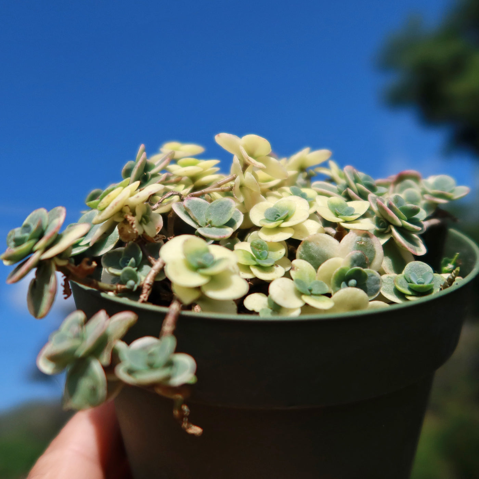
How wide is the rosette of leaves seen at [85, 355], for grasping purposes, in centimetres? 2.4 centimetres.
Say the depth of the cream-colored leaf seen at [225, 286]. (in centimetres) 15.2 centimetres.
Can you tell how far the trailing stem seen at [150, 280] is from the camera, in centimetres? 16.3 centimetres.
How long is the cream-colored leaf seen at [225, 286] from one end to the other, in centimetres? 1.1 centimetres.
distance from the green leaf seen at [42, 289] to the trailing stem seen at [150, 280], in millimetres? 27 millimetres.
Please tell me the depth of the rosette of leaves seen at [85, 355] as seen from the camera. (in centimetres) 14.6 centimetres.
